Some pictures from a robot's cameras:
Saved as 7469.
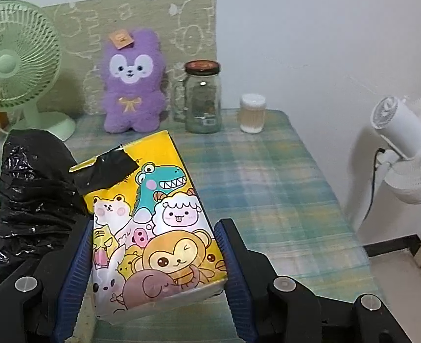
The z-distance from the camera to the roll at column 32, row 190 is 4.9 inches.
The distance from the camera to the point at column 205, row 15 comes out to 23.7 inches.
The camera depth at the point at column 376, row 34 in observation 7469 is 25.9 inches.
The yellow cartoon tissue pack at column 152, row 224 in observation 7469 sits 4.3 inches from the camera.
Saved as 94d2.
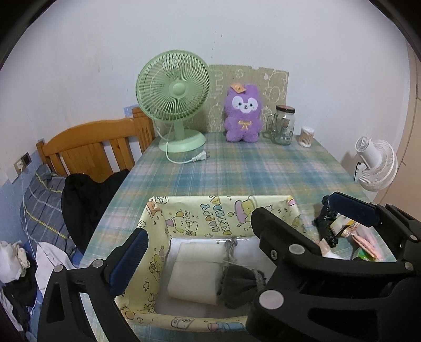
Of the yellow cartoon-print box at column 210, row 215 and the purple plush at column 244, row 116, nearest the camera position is the yellow cartoon-print box.
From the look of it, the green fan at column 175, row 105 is 15.3 inches from the camera.
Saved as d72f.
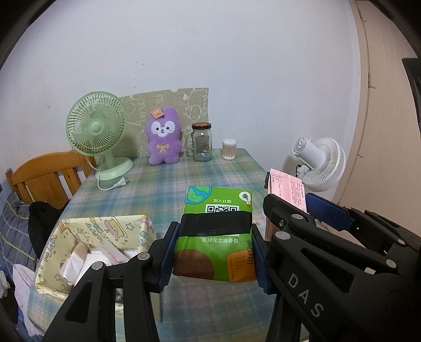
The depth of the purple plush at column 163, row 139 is 22.3 inches.
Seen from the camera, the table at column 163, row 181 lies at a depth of 19.9 inches.
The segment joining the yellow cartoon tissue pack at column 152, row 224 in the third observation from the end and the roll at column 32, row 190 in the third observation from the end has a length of 2.5 inches.
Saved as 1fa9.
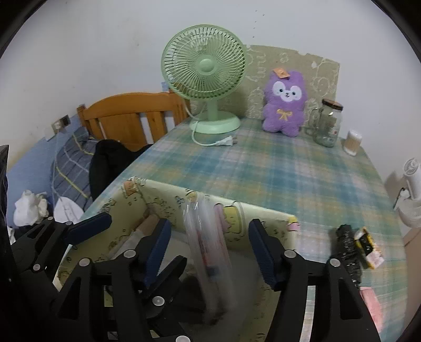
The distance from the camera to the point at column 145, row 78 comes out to 23.1 inches.
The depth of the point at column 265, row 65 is 16.5 inches.
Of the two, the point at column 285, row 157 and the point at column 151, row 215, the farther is the point at column 285, row 157.
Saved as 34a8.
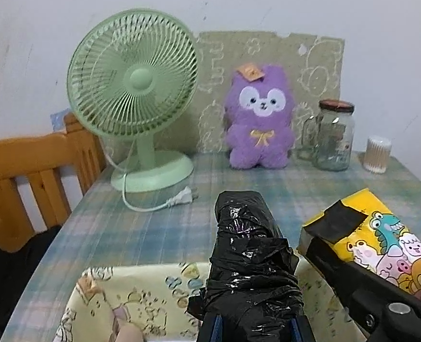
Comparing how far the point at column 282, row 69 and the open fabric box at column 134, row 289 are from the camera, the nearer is the open fabric box at column 134, row 289.
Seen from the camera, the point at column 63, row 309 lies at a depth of 11.6 inches.
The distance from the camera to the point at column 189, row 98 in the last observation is 20.1 inches.
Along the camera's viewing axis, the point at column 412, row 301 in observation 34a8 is 2.7 inches out.
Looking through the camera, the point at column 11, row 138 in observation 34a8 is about 26.5 inches away.
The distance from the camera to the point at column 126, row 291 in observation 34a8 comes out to 8.4 inches.
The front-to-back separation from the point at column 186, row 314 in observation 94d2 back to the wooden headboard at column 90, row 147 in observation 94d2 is 19.3 inches.
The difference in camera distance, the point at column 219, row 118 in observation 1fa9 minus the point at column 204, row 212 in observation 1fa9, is 14.0 inches.
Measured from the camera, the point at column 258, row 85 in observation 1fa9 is 18.9 inches away.
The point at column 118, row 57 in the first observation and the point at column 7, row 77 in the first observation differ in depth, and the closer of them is the point at column 7, row 77 in the first observation.
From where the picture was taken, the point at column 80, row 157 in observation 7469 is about 21.5 inches away.
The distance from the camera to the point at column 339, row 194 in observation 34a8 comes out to 19.2 inches.
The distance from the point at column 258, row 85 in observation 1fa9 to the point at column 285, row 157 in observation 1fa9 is 11.7 inches.
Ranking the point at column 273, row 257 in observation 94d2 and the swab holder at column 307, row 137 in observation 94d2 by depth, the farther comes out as the swab holder at column 307, row 137 in observation 94d2.
